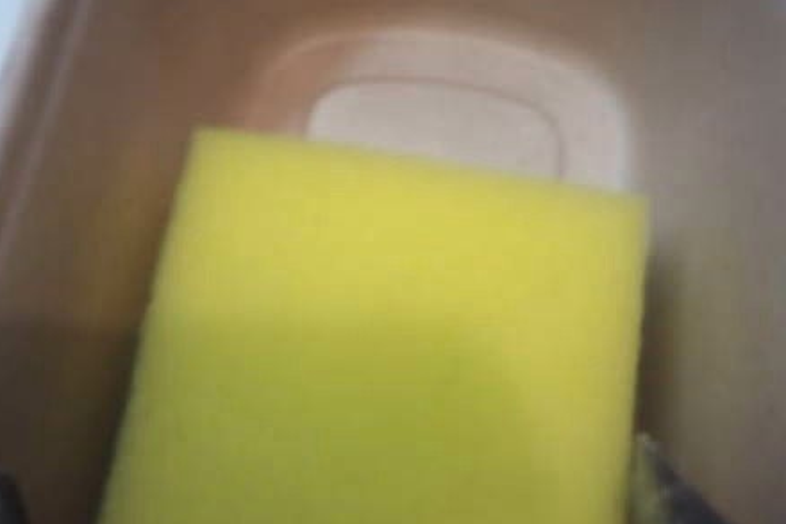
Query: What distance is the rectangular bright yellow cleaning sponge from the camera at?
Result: 4.1 inches.
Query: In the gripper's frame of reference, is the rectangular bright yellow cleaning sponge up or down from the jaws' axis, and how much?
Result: 0.1 inches up.
